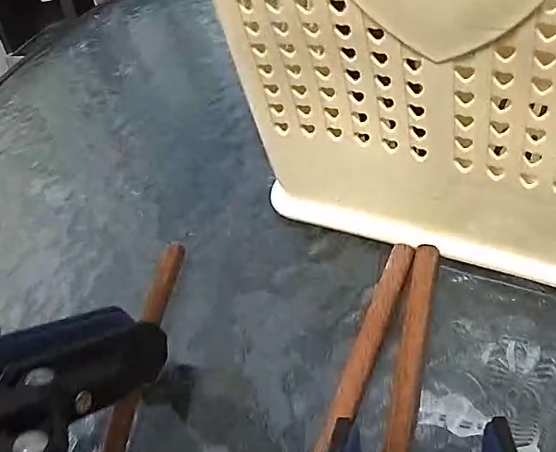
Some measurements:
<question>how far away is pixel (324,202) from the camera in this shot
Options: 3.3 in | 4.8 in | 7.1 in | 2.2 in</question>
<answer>7.1 in</answer>
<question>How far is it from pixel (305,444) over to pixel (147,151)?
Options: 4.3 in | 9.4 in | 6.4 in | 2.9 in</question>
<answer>6.4 in</answer>
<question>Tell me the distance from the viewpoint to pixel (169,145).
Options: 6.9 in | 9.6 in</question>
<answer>9.6 in</answer>
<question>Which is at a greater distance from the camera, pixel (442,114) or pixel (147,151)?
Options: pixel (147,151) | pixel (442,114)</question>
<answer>pixel (147,151)</answer>
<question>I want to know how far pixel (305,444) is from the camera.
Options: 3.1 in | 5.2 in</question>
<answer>5.2 in</answer>
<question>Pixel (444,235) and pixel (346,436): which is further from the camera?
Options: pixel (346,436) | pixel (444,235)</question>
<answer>pixel (444,235)</answer>
